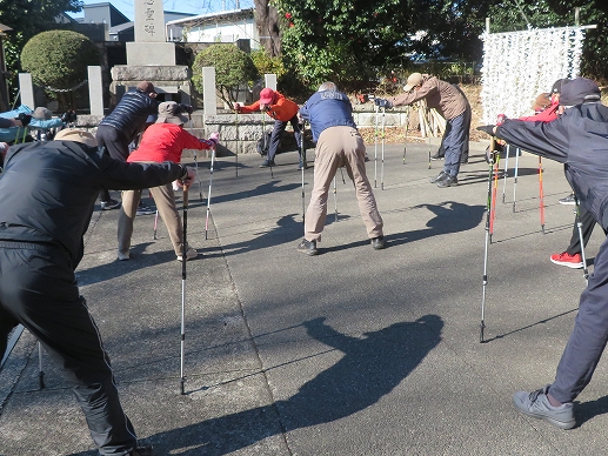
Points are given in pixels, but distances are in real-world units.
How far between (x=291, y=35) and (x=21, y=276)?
55.0 feet

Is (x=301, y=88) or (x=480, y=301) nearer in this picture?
(x=480, y=301)

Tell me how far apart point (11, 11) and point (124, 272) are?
1547 cm

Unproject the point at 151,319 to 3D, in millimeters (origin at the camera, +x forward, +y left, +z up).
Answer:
(5611, 1321, -789)

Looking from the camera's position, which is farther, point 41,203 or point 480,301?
point 480,301

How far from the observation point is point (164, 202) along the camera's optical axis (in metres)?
6.98

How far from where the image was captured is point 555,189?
1053 cm

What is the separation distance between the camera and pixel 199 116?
1592 centimetres

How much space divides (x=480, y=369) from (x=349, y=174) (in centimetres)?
343

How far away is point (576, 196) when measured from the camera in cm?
440

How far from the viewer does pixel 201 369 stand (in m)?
4.60

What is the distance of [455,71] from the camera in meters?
20.2

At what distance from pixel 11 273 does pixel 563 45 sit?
1251cm

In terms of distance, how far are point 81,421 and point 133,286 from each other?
8.63ft

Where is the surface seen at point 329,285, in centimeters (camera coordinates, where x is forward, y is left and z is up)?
(629, -25, -56)

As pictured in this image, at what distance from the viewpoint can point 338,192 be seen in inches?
427

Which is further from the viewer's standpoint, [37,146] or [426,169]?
[426,169]

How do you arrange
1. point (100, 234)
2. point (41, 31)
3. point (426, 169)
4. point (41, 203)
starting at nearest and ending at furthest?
point (41, 203)
point (100, 234)
point (426, 169)
point (41, 31)

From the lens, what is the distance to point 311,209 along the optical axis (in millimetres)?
7272

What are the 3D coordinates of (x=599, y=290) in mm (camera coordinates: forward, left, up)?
(3556, -1647, -351)

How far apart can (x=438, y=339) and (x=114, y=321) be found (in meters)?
2.74

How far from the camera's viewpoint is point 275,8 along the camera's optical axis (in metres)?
19.8

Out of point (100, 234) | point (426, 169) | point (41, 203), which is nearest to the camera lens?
point (41, 203)
